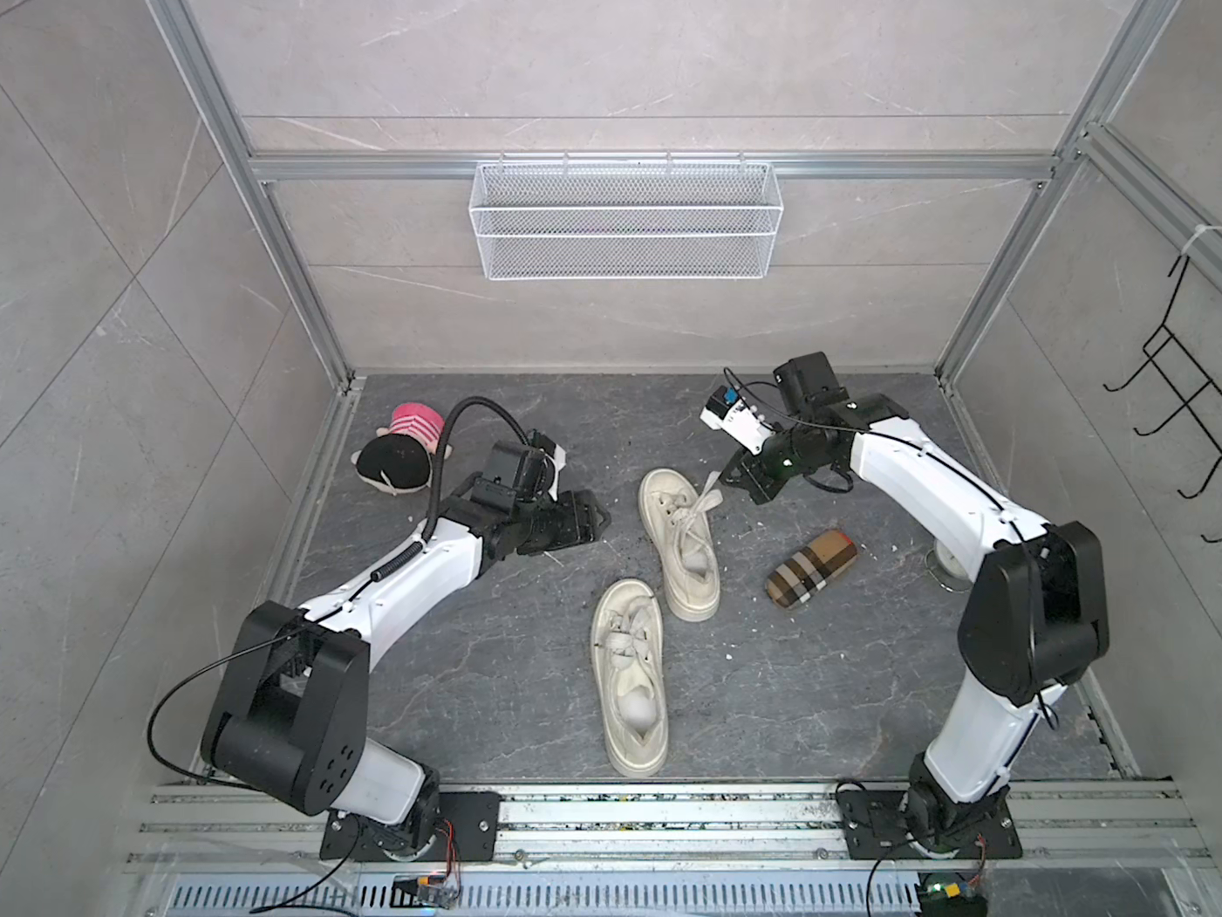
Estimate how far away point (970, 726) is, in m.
0.585
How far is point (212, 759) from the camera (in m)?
0.448
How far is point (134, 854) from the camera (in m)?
0.744
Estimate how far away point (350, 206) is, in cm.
100.1
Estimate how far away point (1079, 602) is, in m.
0.492
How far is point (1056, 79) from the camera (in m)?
0.862
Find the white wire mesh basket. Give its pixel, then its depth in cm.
(520, 232), 95.6 cm
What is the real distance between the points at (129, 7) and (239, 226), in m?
0.288
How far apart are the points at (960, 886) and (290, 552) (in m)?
1.019
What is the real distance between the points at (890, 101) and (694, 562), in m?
0.705
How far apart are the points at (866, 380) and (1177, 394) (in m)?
0.507
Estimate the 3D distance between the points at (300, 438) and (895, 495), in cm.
99.5
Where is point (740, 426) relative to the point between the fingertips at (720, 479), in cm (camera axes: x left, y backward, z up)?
-1.2, 8.3, 7.5
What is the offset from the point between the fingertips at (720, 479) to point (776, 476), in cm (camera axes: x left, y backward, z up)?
-5.4, 9.8, 1.1
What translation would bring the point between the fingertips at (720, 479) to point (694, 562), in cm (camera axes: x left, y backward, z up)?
3.3, -2.9, -12.3
